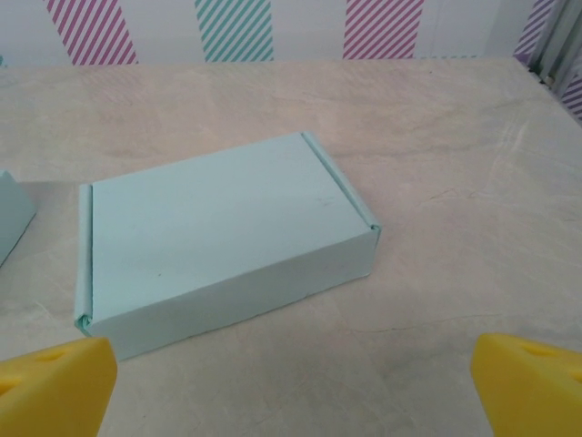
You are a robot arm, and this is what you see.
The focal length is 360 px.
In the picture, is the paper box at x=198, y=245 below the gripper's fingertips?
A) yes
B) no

B

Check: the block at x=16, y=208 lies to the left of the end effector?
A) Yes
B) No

A

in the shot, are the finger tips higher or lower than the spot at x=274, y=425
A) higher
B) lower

A

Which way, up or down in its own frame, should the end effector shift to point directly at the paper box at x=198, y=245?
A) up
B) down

B

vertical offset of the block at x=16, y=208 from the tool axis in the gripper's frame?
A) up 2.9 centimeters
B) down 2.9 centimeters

B

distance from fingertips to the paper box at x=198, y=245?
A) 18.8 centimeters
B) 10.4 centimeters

B

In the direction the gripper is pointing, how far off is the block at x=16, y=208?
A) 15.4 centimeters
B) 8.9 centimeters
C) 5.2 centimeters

A

